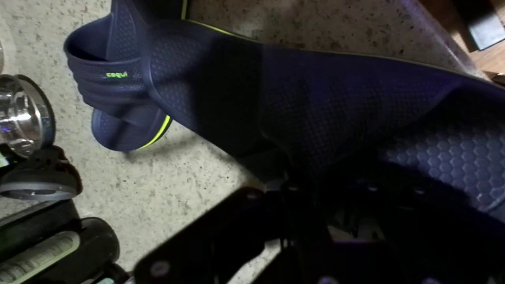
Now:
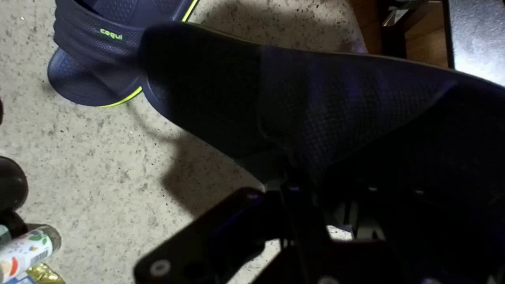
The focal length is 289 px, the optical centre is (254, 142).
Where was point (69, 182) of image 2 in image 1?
[145, 226]
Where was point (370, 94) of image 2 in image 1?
moved
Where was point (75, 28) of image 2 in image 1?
[89, 83]
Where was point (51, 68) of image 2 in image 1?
[94, 127]
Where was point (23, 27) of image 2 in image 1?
[70, 100]
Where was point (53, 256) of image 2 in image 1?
out of view
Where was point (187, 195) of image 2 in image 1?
hidden
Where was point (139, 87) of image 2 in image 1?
[167, 116]
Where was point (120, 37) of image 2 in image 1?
[125, 74]
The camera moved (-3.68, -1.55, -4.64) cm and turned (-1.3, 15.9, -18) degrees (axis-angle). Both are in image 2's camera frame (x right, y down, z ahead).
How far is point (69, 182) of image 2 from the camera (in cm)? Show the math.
In image 1: (145, 226)
Lens distortion: small
Corrected for the turn = (145, 226) rotated by (1.3, -15.9, 18) degrees = (17, 175)
Shift in x = 17 − 69 = -52 px
Pixels from centre = 17 − 254 = -237 px
Depth = (focal length × move right − pixels from centre × move ahead) ÷ shift = (289 × (-3.68) − (-237) × (-4.64)) ÷ (-52) = (-1063.52 − 1099.68) ÷ (-52) = -2163.2 ÷ (-52) = 41.6 cm
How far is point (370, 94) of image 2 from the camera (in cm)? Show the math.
In image 1: it moved, so can't triangulate
Depth by eye ≈ 14.1 cm
